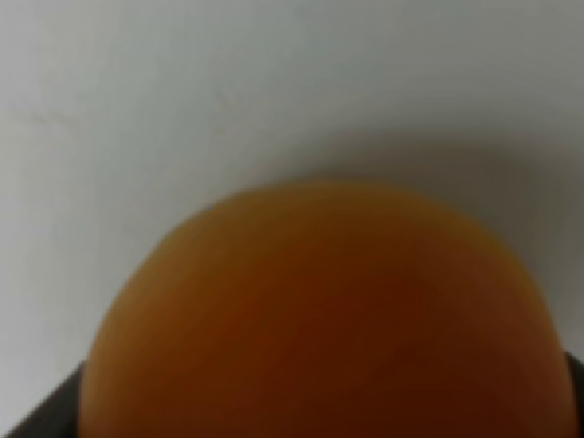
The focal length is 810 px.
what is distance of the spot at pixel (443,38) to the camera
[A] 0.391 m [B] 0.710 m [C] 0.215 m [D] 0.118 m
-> D
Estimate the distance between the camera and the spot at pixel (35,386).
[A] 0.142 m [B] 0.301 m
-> A
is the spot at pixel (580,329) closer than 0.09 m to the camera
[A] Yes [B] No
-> B
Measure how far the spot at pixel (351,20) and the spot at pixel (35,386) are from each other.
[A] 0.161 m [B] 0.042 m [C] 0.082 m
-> C
